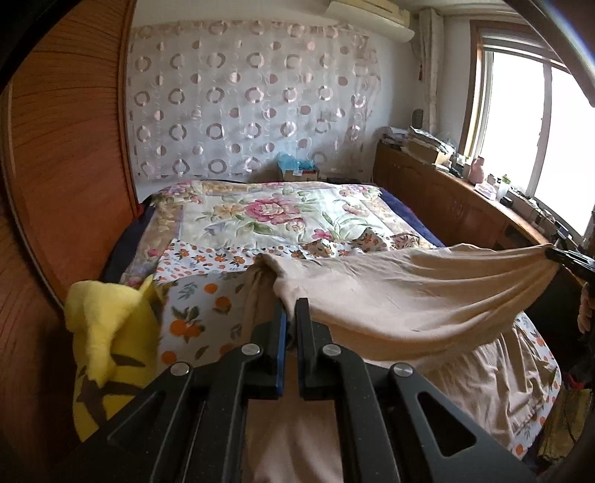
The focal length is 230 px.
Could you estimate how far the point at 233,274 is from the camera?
337 millimetres

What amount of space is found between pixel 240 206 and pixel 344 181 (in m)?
1.229

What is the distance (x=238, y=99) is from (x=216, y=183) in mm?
829

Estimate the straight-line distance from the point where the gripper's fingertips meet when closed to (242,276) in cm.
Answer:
21.5

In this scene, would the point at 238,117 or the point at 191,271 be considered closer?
the point at 191,271

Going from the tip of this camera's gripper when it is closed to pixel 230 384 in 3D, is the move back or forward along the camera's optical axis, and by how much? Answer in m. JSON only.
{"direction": "back", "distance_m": 0.072}

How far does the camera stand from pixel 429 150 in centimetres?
143.3

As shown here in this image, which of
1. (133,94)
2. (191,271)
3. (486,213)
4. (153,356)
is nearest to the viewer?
(153,356)

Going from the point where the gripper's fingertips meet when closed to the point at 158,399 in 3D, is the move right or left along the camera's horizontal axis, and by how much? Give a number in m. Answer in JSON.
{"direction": "left", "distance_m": 0.040}

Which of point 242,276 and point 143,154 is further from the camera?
point 143,154

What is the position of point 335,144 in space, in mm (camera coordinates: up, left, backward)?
(954, -395, -1894)

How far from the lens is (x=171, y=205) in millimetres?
976

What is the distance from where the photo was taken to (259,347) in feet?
0.250

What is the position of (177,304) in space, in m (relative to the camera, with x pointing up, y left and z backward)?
(-0.073, 0.154, -0.278)

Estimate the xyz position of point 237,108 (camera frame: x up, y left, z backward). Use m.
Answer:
(1.115, 0.425, -1.530)

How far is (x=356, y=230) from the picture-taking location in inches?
39.07

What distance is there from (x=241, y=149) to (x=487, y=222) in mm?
1905

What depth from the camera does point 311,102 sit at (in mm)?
1635

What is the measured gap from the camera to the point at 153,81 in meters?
1.177

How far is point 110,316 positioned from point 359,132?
2195 millimetres

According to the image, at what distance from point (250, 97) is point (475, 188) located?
1790mm

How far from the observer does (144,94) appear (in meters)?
1.212

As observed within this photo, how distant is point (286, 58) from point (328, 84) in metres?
0.425

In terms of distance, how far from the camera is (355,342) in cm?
13.9

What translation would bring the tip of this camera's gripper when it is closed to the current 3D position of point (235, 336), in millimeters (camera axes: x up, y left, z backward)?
(-67, 66, -122)

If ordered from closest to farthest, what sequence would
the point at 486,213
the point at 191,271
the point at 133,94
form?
the point at 191,271 → the point at 486,213 → the point at 133,94

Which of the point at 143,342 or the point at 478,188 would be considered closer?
the point at 143,342
